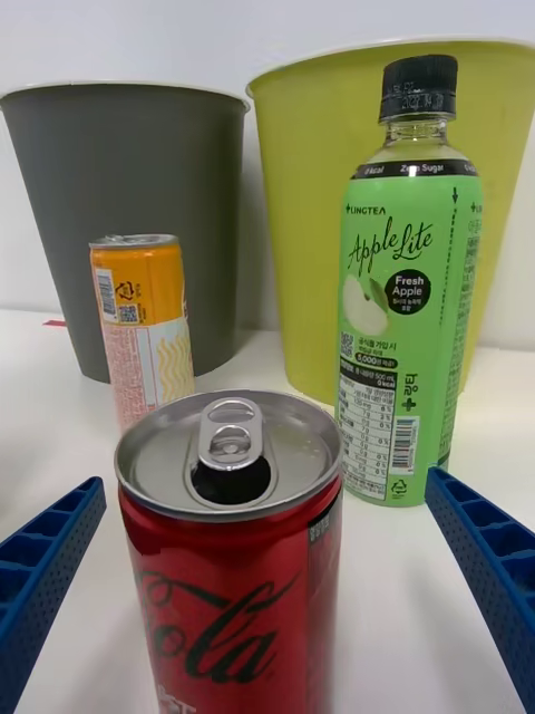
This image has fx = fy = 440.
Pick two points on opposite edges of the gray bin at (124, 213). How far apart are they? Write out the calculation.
Physical span ≈ 16.6 cm
Opposite edges: (39, 233), (237, 233)
Apparent span = 237 - 39 = 198 px
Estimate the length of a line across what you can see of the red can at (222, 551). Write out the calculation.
Physical span ≈ 4.7 cm
Opposite edges: (129, 551), (339, 551)
Apparent span = 339 - 129 = 210 px
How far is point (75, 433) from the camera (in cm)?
31.4
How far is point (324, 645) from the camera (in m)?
0.109
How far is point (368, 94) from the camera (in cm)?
23.8
